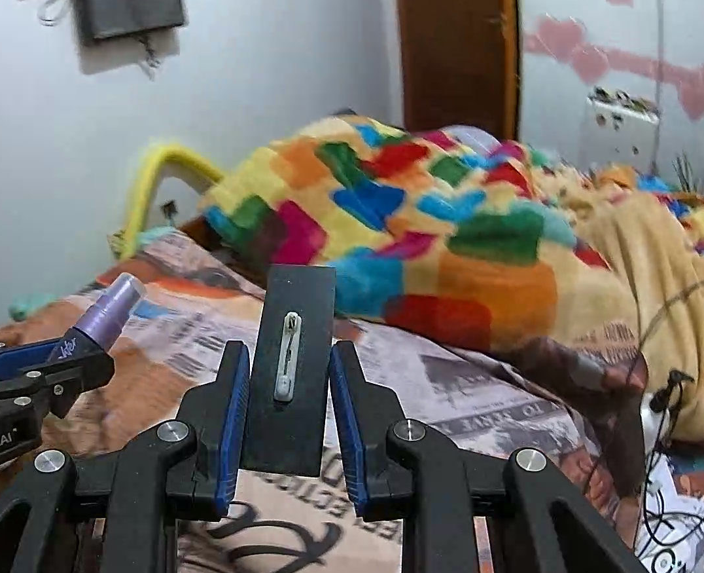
does the point at (59, 108) sit further than 60 cm away from the lens
Yes or no?
yes
does the point at (170, 360) sit further than 100 cm away from the lens
Yes or no?
no
does the point at (551, 377) sit further than 20 cm away from the lens
Yes or no?
yes
does the point at (193, 105) sit further than 300 cm away from the lens
Yes or no?
no
does the point at (404, 513) sit further than 9 cm away from the lens
Yes or no?
no
does the point at (218, 196) sit further than 36 cm away from the lens
Yes or no?
yes
Would the point at (443, 30) be more than 100 cm from the camera in this shot? Yes or no?
yes
how far the point at (59, 108) from the point at (218, 196)
In centimeters, please. Tell me briefly.
Somewhere around 66.4 cm.
